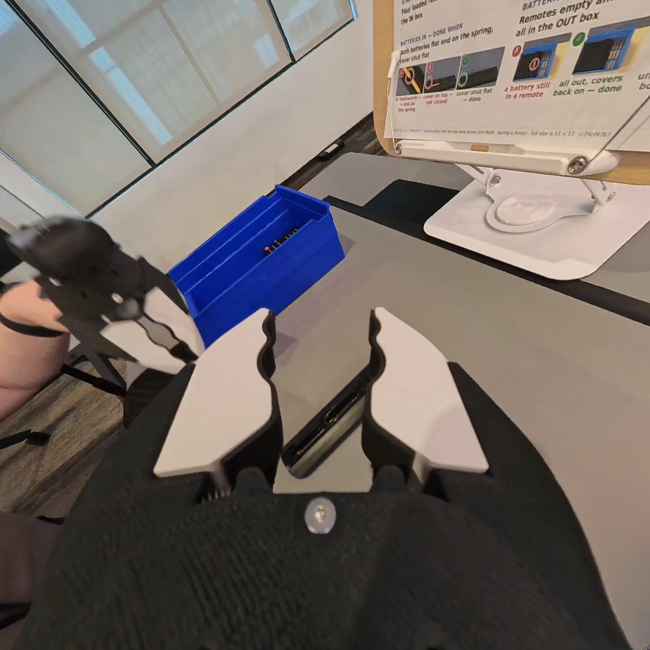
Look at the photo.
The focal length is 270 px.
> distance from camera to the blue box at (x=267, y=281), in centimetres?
42.1 centimetres
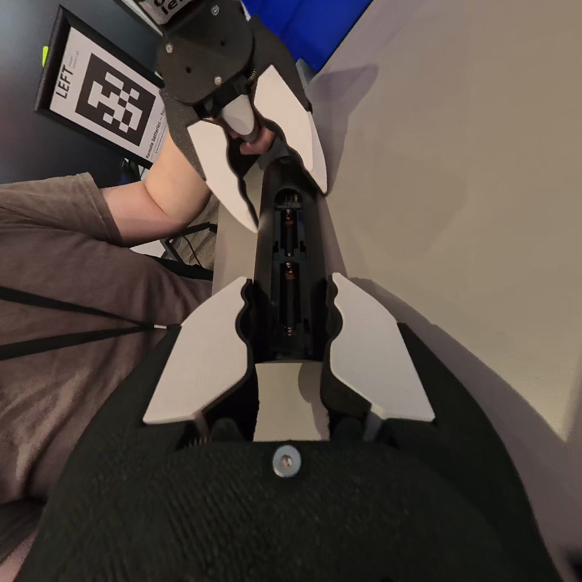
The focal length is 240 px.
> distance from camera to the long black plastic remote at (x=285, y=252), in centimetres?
13.8 centimetres
